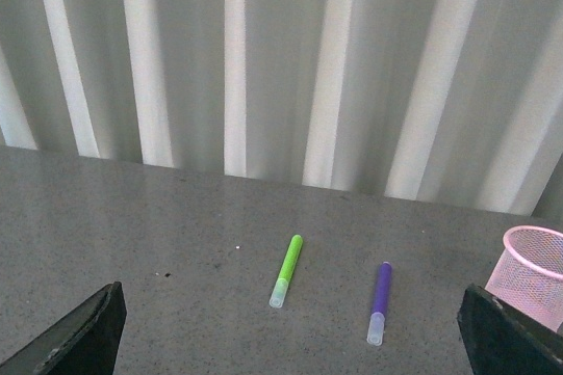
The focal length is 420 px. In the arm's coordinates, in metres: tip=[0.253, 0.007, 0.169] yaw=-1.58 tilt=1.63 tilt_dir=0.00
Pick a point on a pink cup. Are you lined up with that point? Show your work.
Pink cup: at (542, 275)
Spot straight below the gripper: below the image
Gap right in the image ≈ 0.281 m
Gap up in the image ≈ 0.251 m
Image right, in the arm's axes = (cos(yaw), sin(yaw)) = (cos(-1.58), sin(-1.58)) = (-0.009, -1.000)
Image up, in the arm's axes = (-sin(yaw), cos(yaw)) = (1.000, -0.009)
Move = gap right × image right + gap up × image up = 0.281 × (-0.009, -1.000) + 0.251 × (1.000, -0.009) = (0.248, -0.283) m
Goal = tip + move = (0.253, 0.007) + (0.248, -0.283) = (0.501, -0.276) m
Length of the move = √(0.248² + (-0.283)²) = 0.376 m
Lined up (within 0.02 m)? 0.376 ≥ 0.02, so no
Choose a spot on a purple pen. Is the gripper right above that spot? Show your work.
Purple pen: at (378, 302)
Spot straight below the gripper: below the image
Gap right in the image ≈ 0.144 m
Gap up in the image ≈ 0.299 m
Image right, in the arm's axes = (cos(yaw), sin(yaw)) = (cos(-1.58), sin(-1.58)) = (-0.009, -1.000)
Image up, in the arm's axes = (-sin(yaw), cos(yaw)) = (1.000, -0.009)
Move = gap right × image right + gap up × image up = 0.144 × (-0.009, -1.000) + 0.299 × (1.000, -0.009) = (0.298, -0.147) m
Goal = tip + move = (0.253, 0.007) + (0.298, -0.147) = (0.551, -0.140) m
Length of the move = √(0.298² + (-0.147)²) = 0.332 m
Lined up (within 0.02 m)? 0.332 ≥ 0.02, so no
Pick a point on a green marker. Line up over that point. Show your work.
Green marker: at (285, 270)
Spot straight below the gripper: below the image
Gap right in the image ≈ 0.041 m
Gap up in the image ≈ 0.349 m
Image right, in the arm's axes = (cos(yaw), sin(yaw)) = (cos(-1.58), sin(-1.58)) = (-0.009, -1.000)
Image up, in the arm's axes = (-sin(yaw), cos(yaw)) = (1.000, -0.009)
Move = gap right × image right + gap up × image up = 0.041 × (-0.009, -1.000) + 0.349 × (1.000, -0.009) = (0.349, -0.044) m
Goal = tip + move = (0.253, 0.007) + (0.349, -0.044) = (0.602, -0.037) m
Length of the move = √(0.349² + (-0.044)²) = 0.352 m
Lined up before moving (within 0.02 m)? 0.352 ≥ 0.02, so no
